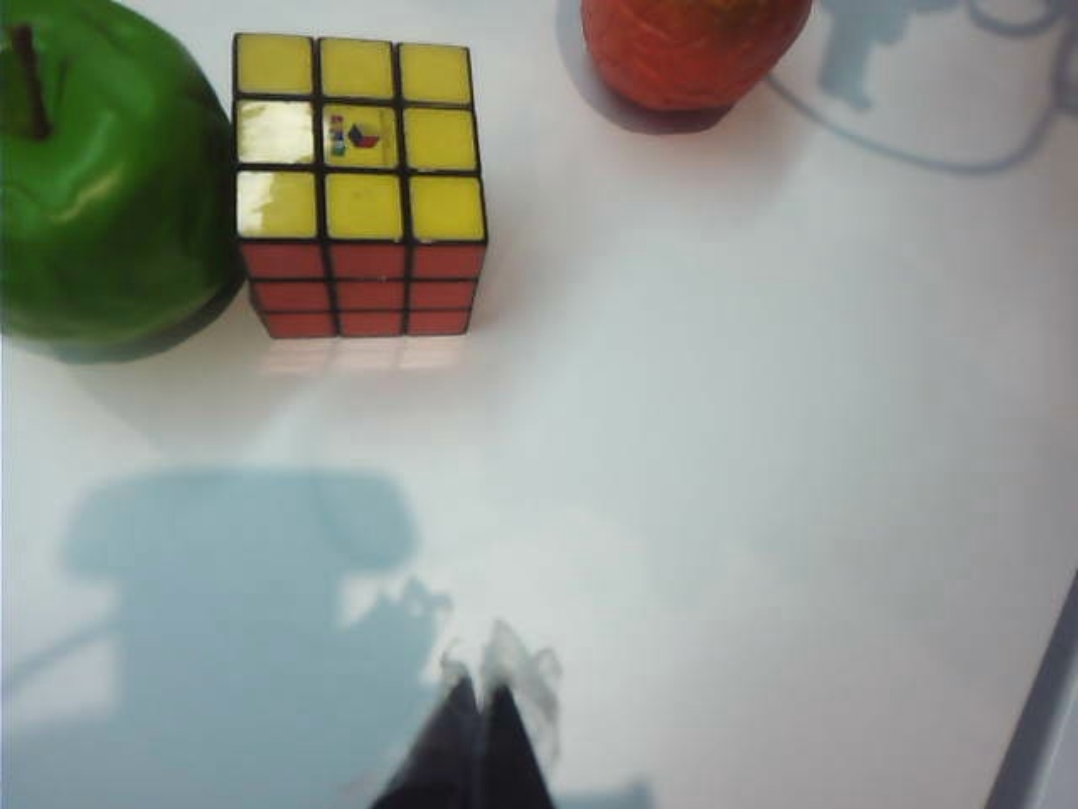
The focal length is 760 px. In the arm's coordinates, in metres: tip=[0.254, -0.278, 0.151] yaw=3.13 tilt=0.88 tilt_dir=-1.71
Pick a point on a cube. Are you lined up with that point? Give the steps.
Cube: at (361, 206)
Where the gripper would land if lowered straight down: (450, 703)
Offset right in the picture ≈ -0.029 m
Offset up in the picture ≈ 0.107 m
Picture right, in the arm's axes = (cos(yaw), sin(yaw)) = (cos(3.13), sin(3.13)) = (-1.000, 0.012)
Picture up, in the arm's axes = (-sin(yaw), cos(yaw)) = (-0.012, -1.000)
Move = offset right · picture right + offset up · picture up = -0.029 · (-1.000, 0.012) + 0.107 · (-0.012, -1.000) = (0.028, -0.107) m
New position = tip + move = (0.254, -0.278) + (0.028, -0.107) = (0.282, -0.385) m
Distance to move = √(0.028² + (-0.107)²) = 0.111 m
Lined up (within 0.02 m)? 0.111 ≥ 0.02, so no
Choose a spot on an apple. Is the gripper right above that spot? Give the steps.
Apple: at (671, 54)
Where the gripper would land if lowered straight down: (450, 703)
Offset right in the picture ≈ 0.053 m
Offset up in the picture ≈ 0.184 m
Picture right, in the arm's axes = (cos(yaw), sin(yaw)) = (cos(3.13), sin(3.13)) = (-1.000, 0.012)
Picture up, in the arm's axes = (-sin(yaw), cos(yaw)) = (-0.012, -1.000)
Move = offset right · picture right + offset up · picture up = 0.053 · (-1.000, 0.012) + 0.184 · (-0.012, -1.000) = (-0.055, -0.183) m
New position = tip + move = (0.254, -0.278) + (-0.055, -0.183) = (0.199, -0.461) m
Distance to move = √((-0.055)² + (-0.183)²) = 0.191 m
Lined up (within 0.02 m)? 0.191 ≥ 0.02, so no
